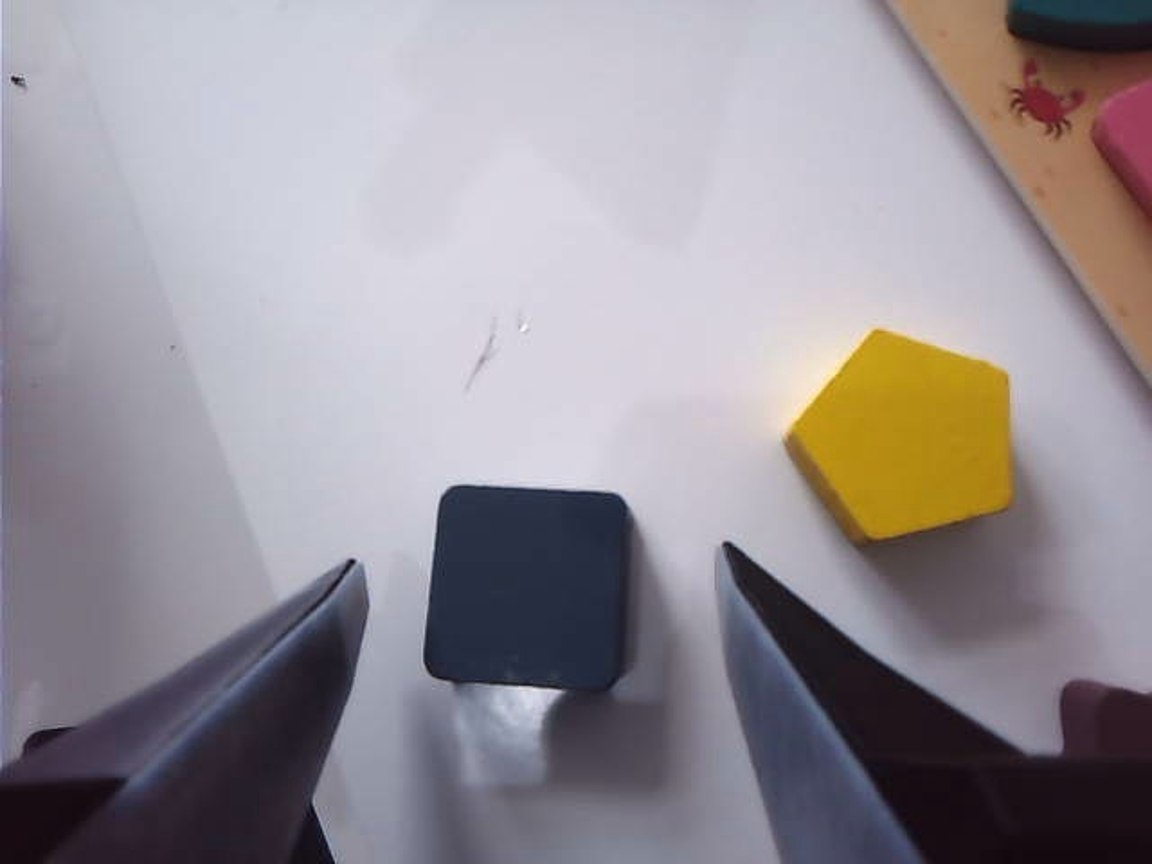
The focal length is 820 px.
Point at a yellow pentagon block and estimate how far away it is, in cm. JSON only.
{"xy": [906, 436], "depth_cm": 13.7}
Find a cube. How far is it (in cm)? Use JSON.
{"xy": [526, 587], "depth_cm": 14.0}
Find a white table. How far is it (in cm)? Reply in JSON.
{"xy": [540, 215], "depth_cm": 17.1}
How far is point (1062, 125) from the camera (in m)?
0.14
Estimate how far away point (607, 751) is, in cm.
14.9
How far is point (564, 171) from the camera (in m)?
0.17
